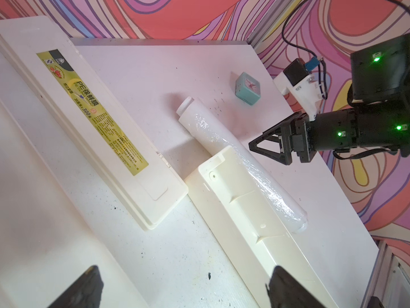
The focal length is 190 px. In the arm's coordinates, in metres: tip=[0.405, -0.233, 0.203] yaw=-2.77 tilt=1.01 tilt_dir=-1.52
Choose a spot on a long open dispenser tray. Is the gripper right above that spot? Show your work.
Long open dispenser tray: at (248, 212)
Going straight down, the gripper lands at: (131, 273)
Gap right in the image ≈ 0.219 m
Gap up in the image ≈ 0.092 m
Image right, in the arm's axes = (cos(yaw), sin(yaw)) = (cos(-2.77), sin(-2.77)) = (-0.932, -0.363)
Image up, in the arm's axes = (-sin(yaw), cos(yaw)) = (0.363, -0.932)
Move = gap right · image right + gap up · image up = 0.219 · (-0.932, -0.363) + 0.092 · (0.363, -0.932) = (-0.171, -0.165) m
Goal = tip + move = (0.405, -0.233) + (-0.171, -0.165) = (0.234, -0.398) m
Distance to move = √((-0.171)² + (-0.165)²) = 0.238 m
Lined up (within 0.02 m)? 0.238 ≥ 0.02, so no
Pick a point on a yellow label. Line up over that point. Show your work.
Yellow label: at (97, 124)
Going straight down, the gripper lands at: (131, 273)
Gap right in the image ≈ -0.058 m
Gap up in the image ≈ 0.184 m
Image right, in the arm's axes = (cos(yaw), sin(yaw)) = (cos(-2.77), sin(-2.77)) = (-0.932, -0.363)
Image up, in the arm's axes = (-sin(yaw), cos(yaw)) = (0.363, -0.932)
Move = gap right · image right + gap up · image up = -0.058 · (-0.932, -0.363) + 0.184 · (0.363, -0.932) = (0.121, -0.150) m
Goal = tip + move = (0.405, -0.233) + (0.121, -0.150) = (0.526, -0.383) m
Distance to move = √(0.121² + (-0.150)²) = 0.193 m
Lined up to begin with (within 0.02 m)? 0.193 ≥ 0.02, so no
